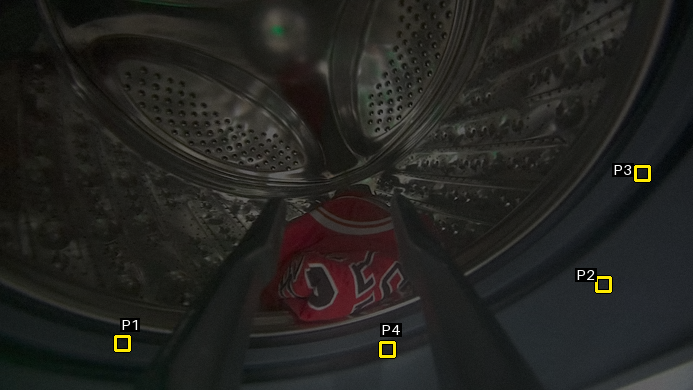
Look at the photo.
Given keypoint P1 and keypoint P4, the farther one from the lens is keypoint P4.
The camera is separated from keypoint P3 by 0.134 m.
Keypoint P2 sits 0.142 m from the camera.
